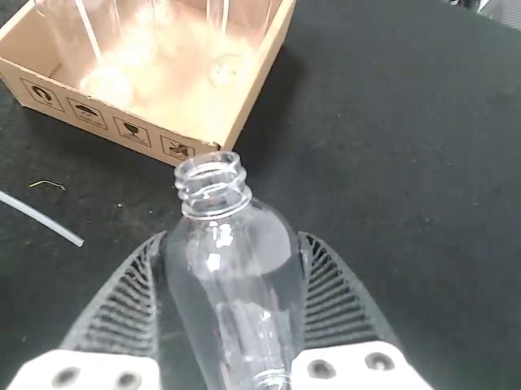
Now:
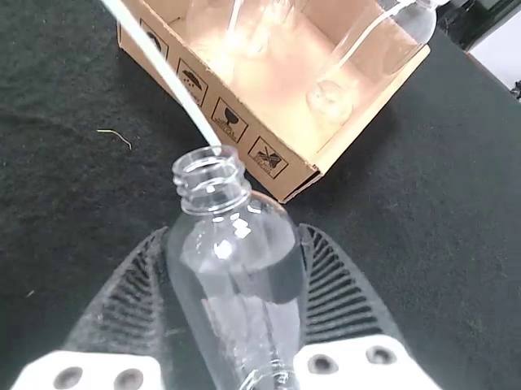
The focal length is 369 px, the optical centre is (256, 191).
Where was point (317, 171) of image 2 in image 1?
[218, 146]
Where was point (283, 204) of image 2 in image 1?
hidden
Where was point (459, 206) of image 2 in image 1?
[385, 117]
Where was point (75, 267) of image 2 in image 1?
[53, 305]
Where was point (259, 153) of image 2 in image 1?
[170, 148]
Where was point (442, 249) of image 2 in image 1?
[379, 162]
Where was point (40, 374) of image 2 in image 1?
on the gripper
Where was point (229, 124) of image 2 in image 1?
[135, 135]
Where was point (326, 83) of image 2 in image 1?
[221, 57]
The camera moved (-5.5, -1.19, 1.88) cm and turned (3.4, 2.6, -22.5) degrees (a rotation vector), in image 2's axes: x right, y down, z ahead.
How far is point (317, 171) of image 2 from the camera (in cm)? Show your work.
Same point in image 1: (218, 146)
Lens distortion: small
Corrected for the turn = (218, 146) rotated by (-3.4, -2.6, 22.5) degrees = (218, 153)
Disparity in x = 218 − 317 = -99 px
Pixels from centre = 218 − 256 = -38 px
Depth = (focal length × move right − pixels from centre × move ahead) / disparity = (369 × (-5.5) − (-38) × 1.88) / (-99) = (-2029.5 − (-71.44)) / (-99) = -1958.06 / (-99) = 19.8 cm
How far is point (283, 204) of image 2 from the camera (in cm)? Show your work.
Same point in image 1: hidden, so can't triangulate
Estimated depth ≈ 23.9 cm
